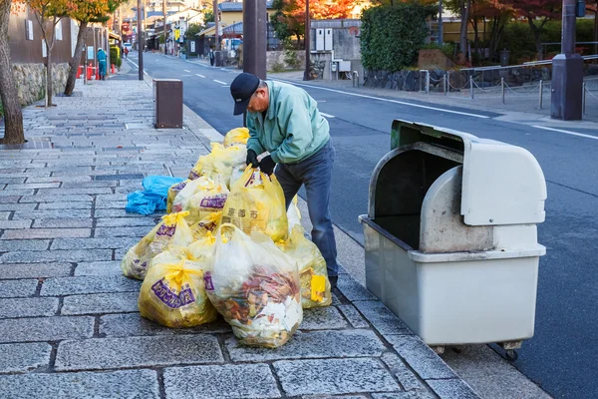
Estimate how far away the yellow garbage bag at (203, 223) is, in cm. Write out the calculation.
Endpoints: (192, 233), (221, 217)
True span ≈ 24.1 cm
Apparent span = √((221 - 192)² + (233 - 217)²) = 33 px
Focal length ≈ 840 px
Distance = focal length · true span / apparent span = 840 · 24.1 / 33 = 613.5 cm
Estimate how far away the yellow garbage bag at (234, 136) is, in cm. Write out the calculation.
Endpoints: (223, 138), (249, 136)
True span ≈ 25.7 cm
Apparent span = √((249 - 223)² + (138 - 136)²) = 26 px
Distance = focal length · true span / apparent span = 840 · 25.7 / 26 = 830.3 cm
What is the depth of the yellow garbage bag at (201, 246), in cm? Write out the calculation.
Endpoints: (189, 257), (215, 238)
True span ≈ 19.7 cm
Apparent span = √((215 - 189)² + (257 - 238)²) = 32 px
Distance = focal length · true span / apparent span = 840 · 19.7 / 32 = 517.1 cm
